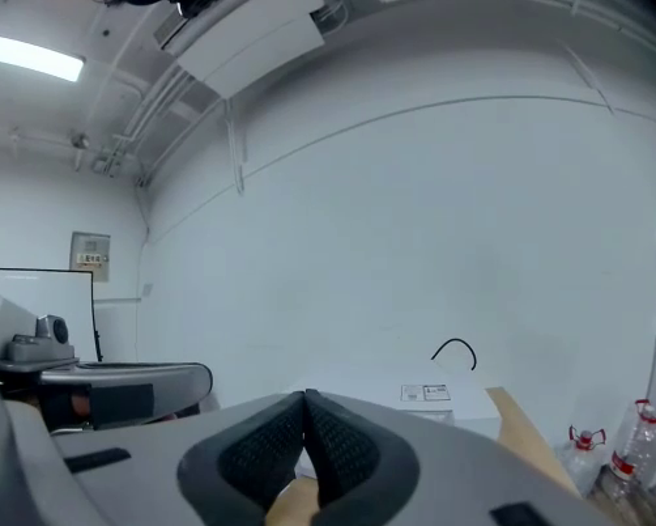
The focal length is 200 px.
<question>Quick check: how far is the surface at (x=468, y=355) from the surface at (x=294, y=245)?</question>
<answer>about 95 centimetres</answer>
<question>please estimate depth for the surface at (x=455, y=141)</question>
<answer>about 79 centimetres</answer>
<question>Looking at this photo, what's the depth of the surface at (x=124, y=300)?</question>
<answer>about 153 centimetres</answer>
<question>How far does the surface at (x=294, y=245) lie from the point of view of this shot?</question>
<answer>about 102 centimetres</answer>
